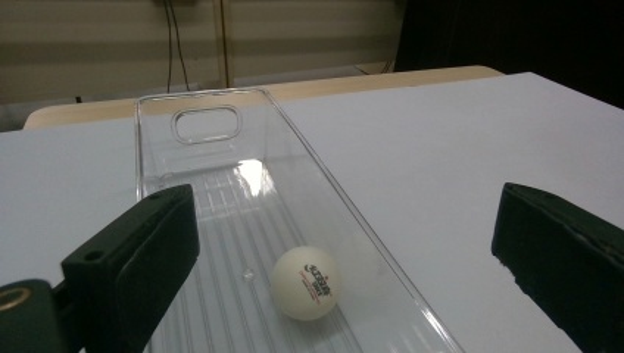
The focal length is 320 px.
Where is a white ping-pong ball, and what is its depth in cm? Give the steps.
Location: (306, 283)
Endpoints: (306, 246), (306, 319)
Size in pixels = 319 - 246 = 73 px
Real size ≈ 3.9 cm
Depth = focal length * real size / size in pixels = 320 * 3.9 / 73 = 17.1 cm
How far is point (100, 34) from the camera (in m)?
1.190
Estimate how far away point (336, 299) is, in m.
0.174
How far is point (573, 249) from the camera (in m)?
0.066
